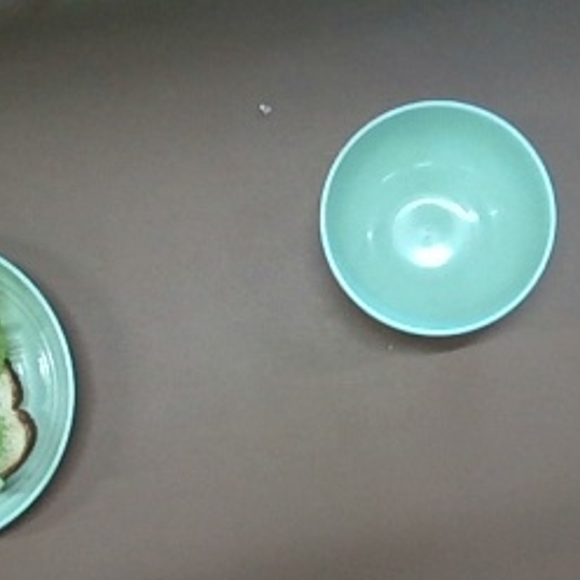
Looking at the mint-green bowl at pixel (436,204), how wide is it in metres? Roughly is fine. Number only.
0.13
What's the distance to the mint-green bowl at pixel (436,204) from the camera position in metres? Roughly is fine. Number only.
0.56
